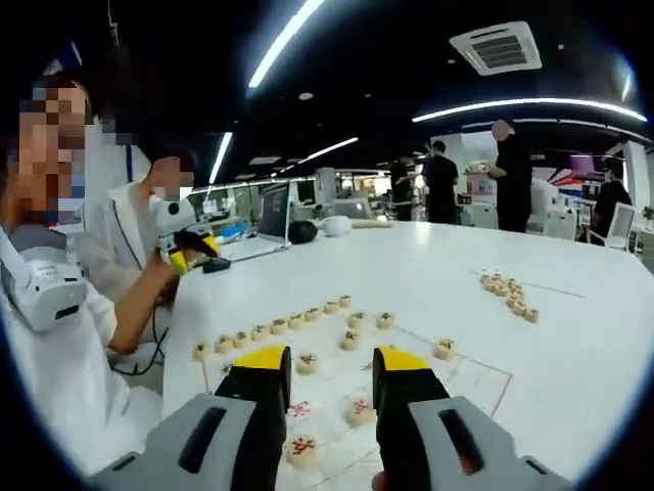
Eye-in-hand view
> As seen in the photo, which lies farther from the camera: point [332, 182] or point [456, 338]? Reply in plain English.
That would be point [332, 182].
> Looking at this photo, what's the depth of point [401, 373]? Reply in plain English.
Approximately 78 millimetres.
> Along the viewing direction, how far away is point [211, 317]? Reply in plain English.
About 335 millimetres from the camera.
